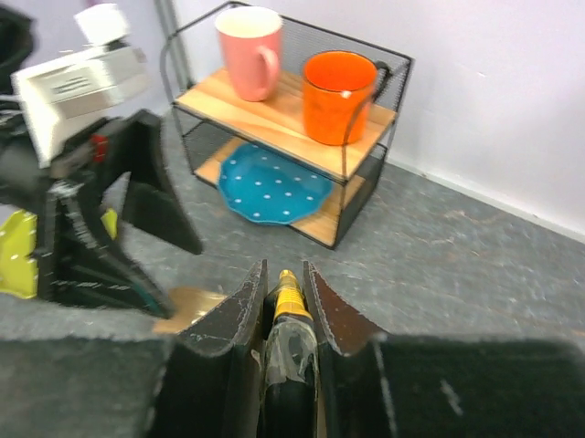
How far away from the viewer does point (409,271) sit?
Close to 21.6 inches.

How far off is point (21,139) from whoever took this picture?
Looks like 8.8 inches.

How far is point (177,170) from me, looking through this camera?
Estimated at 26.5 inches.

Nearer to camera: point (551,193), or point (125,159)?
Point (125,159) is closest.

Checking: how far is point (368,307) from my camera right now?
Point (368,307) sits about 20.3 inches away.

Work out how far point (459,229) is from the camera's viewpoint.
Its depth is about 23.3 inches.

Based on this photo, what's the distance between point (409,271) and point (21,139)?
Roughly 19.5 inches in a straight line.

